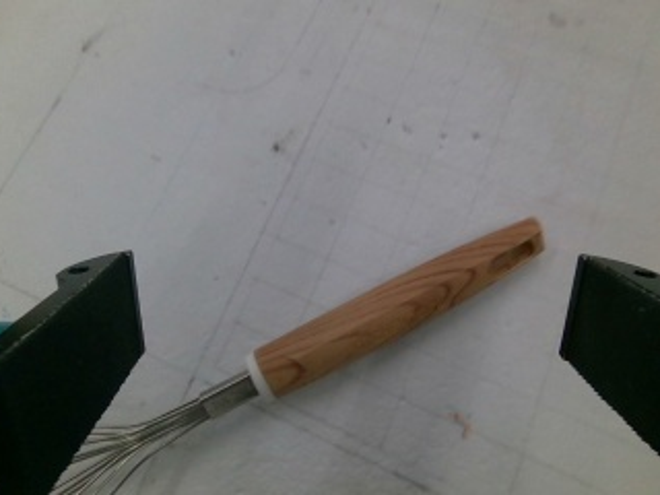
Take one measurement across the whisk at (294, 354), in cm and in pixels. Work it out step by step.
Physical size: about 1.8 cm
Edges: (285, 337), (310, 382)
Size in the image = sqrt((310 - 285)^2 + (382 - 337)^2) = 51 px
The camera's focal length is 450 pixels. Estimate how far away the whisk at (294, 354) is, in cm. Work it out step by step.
Distance = focal length * physical size / size in the image = 450 * 1.8 / 51 = 15.9 cm
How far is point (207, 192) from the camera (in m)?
0.20
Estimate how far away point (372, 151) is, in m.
0.20
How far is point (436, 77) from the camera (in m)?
0.21
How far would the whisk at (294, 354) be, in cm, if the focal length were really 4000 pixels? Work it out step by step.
Distance = focal length * physical size / size in the image = 4000 * 1.8 / 51 = 141.2 cm
